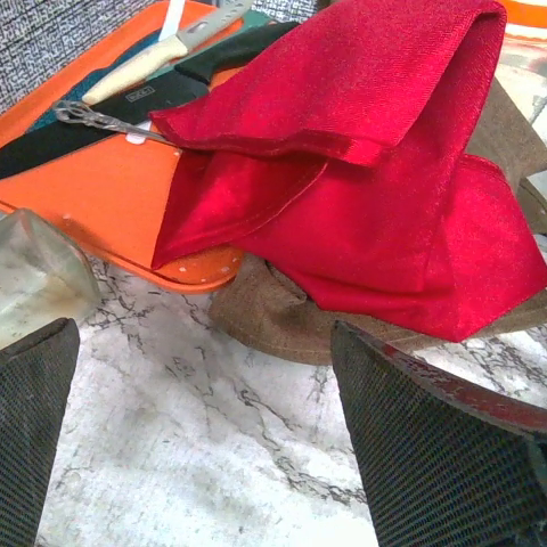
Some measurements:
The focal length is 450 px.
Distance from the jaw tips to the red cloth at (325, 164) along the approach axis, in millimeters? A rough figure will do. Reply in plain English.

Approximately 59 mm.

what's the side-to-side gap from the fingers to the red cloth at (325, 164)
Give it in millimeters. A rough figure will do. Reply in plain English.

51 mm right to line up with the red cloth at (325, 164).

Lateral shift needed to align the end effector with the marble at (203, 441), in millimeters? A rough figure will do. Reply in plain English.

Maybe 5 mm right.

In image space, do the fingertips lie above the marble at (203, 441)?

Yes.

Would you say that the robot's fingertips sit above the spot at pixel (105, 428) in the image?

Yes.

